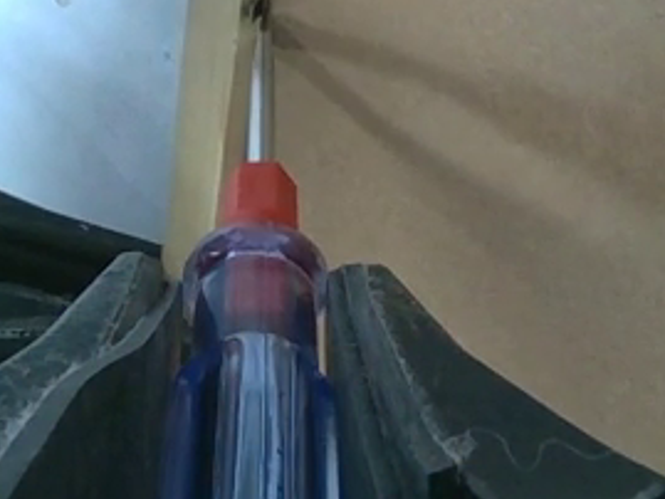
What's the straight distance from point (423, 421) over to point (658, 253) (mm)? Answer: It's about 107 mm.
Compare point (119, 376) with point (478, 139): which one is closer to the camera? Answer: That would be point (119, 376).
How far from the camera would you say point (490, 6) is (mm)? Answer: Close to 191 mm.
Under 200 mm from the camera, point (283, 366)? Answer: Yes.
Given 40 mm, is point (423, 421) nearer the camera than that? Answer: No.
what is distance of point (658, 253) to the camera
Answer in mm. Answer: 185 mm, roughly.
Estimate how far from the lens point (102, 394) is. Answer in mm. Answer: Looks like 97 mm.
